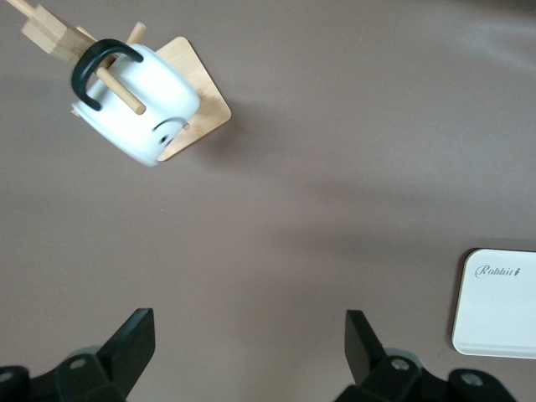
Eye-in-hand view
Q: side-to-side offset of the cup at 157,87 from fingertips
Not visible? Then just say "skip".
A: 9.3 centimetres left, approximately.
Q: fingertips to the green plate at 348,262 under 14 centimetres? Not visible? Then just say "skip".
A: skip
